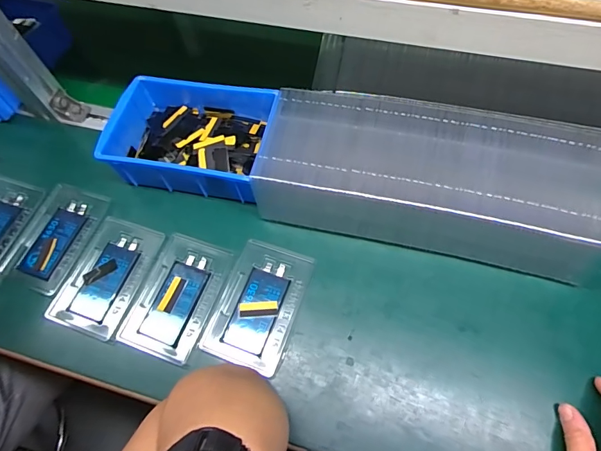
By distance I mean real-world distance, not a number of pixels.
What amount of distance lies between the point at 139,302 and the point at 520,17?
43.9 centimetres

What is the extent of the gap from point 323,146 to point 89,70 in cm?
46.2

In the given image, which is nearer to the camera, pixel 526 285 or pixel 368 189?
pixel 368 189

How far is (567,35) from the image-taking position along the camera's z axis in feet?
1.030

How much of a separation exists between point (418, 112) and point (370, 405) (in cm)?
30.0

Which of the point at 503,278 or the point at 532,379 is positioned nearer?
the point at 532,379

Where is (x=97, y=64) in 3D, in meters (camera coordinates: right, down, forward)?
(-0.332, -0.263, 0.652)

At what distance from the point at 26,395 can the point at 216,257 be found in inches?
18.13

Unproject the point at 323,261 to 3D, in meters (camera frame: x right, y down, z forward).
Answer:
(0.025, 0.040, 0.443)

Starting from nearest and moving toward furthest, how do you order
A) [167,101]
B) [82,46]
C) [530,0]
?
[530,0] < [167,101] < [82,46]

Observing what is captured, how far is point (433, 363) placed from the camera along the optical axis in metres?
0.396

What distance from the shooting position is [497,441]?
14.33 inches

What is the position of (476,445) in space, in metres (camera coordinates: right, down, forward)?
(0.160, 0.199, 0.362)

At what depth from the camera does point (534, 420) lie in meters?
0.369

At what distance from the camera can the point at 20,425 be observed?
2.113 feet

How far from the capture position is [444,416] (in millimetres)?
374

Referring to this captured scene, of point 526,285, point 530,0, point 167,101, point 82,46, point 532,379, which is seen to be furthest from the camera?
point 82,46

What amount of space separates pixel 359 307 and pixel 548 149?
245 mm

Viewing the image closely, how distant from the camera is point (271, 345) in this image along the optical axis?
406 millimetres

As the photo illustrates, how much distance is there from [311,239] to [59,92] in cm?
40.6

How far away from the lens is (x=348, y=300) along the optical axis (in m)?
0.426

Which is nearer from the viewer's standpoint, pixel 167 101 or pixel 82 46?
pixel 167 101

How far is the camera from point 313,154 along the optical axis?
1.333ft
